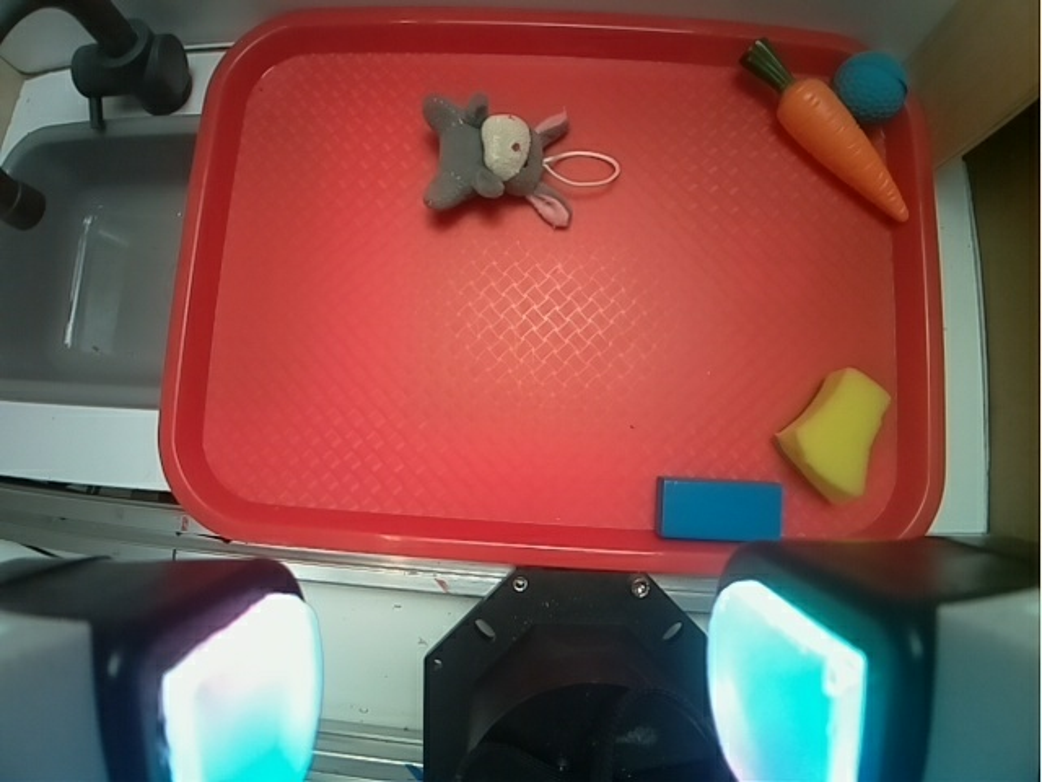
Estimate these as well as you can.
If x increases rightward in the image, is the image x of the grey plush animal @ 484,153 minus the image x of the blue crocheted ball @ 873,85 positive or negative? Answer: negative
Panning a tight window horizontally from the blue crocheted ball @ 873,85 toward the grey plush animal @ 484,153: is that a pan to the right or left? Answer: left
